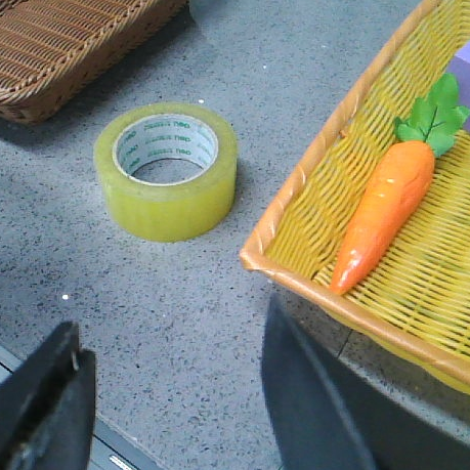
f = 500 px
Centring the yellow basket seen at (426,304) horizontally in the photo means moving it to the left.
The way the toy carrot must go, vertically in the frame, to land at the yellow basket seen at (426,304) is down.
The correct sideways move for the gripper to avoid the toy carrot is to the left.
